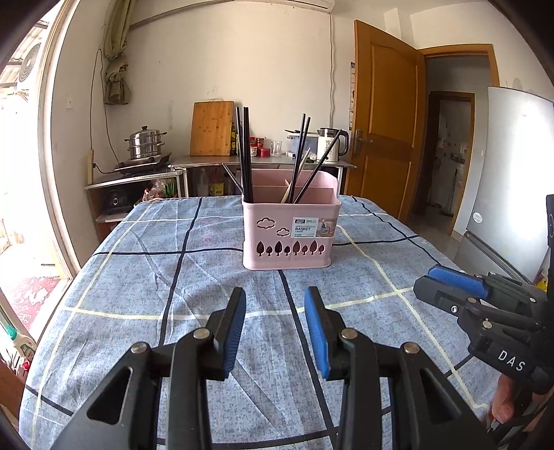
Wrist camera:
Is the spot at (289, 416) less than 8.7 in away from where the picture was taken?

yes

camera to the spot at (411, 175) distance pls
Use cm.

approximately 156.5 cm

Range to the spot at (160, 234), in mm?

approximately 410 mm

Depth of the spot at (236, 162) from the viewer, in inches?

approximately 47.7 in

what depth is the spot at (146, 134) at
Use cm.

approximately 107.6 cm

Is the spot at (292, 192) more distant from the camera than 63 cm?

no

